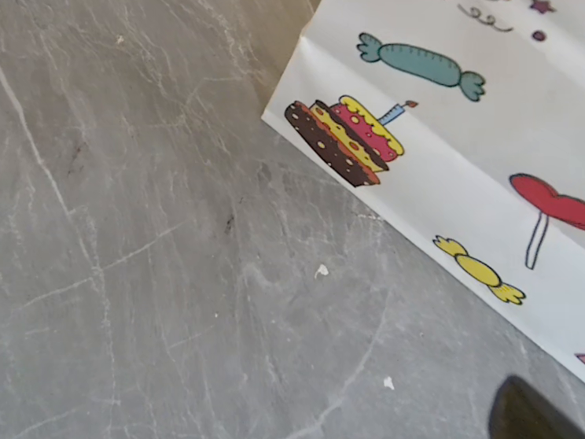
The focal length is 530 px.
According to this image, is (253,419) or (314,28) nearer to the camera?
(314,28)

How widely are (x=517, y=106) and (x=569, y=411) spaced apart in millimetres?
166

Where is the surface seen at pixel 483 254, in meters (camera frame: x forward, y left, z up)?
(0.227, -0.074, -0.010)

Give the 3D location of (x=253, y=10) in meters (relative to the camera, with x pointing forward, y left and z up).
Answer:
(0.256, 0.020, 0.100)

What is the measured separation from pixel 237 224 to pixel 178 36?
0.091 m

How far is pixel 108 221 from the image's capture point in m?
0.231

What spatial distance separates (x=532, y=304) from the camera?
9.32 inches

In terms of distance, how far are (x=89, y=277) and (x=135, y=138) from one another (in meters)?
0.061

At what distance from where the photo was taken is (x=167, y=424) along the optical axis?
0.228 meters

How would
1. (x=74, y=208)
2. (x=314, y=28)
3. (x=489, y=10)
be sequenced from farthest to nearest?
(x=74, y=208) > (x=314, y=28) > (x=489, y=10)

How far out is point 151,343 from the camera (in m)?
0.230

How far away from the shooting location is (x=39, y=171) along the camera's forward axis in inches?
8.91

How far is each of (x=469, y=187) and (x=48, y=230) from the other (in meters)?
0.171

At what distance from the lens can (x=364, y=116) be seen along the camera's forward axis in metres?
0.196

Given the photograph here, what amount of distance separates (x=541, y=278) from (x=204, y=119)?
148mm

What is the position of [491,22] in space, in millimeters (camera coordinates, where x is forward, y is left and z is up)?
(128, -47, 45)

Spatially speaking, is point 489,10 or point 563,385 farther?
point 563,385

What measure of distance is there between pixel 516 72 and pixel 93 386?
7.47 inches

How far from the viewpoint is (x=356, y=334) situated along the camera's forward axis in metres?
0.249

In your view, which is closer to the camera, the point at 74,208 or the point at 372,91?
the point at 372,91

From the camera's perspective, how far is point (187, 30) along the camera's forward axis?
24.8 centimetres

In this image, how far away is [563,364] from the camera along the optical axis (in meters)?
0.262

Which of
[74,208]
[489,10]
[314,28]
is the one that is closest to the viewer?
[489,10]
